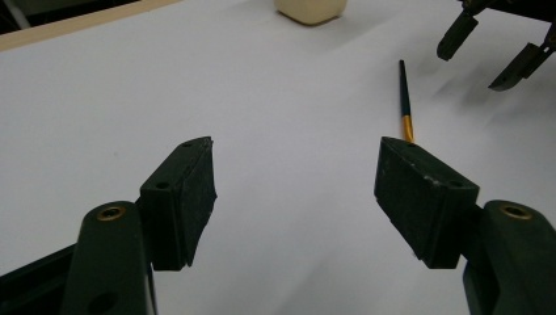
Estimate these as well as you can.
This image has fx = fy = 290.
Operator: camera to the brush distance pls
Robot: approx. 25.8 cm
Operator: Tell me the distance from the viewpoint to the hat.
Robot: no hat in this image
